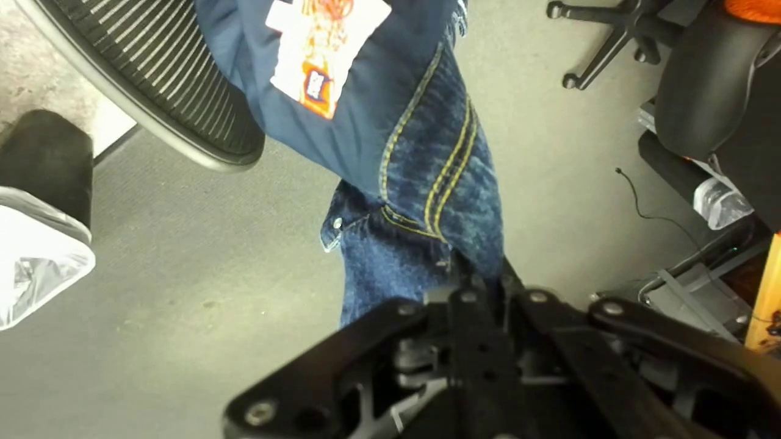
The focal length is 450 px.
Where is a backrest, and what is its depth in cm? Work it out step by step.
Position in the image: (728, 44)
Edge pixels: (669, 58), (748, 100)
Span in the image = √((748 − 669)² + (100 − 58)²) = 89 px
Actual span ≈ 22.4 cm
Depth = focal length × actual span ÷ span in the image = 450 × 22.4 ÷ 89 = 113.3 cm
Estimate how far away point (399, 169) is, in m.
0.145
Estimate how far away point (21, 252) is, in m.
1.134
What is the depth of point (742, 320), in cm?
308.4
